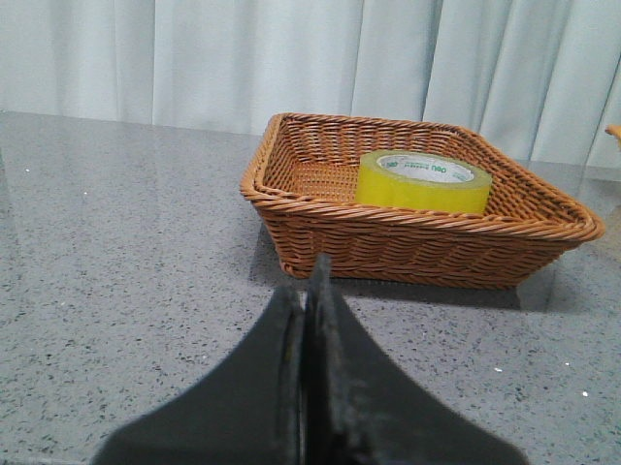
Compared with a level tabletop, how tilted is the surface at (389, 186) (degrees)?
86
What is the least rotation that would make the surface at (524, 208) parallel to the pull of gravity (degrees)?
24
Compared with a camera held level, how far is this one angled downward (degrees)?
23
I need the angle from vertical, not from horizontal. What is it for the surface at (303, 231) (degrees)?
27
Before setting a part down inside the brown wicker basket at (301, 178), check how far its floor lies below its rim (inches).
2.3
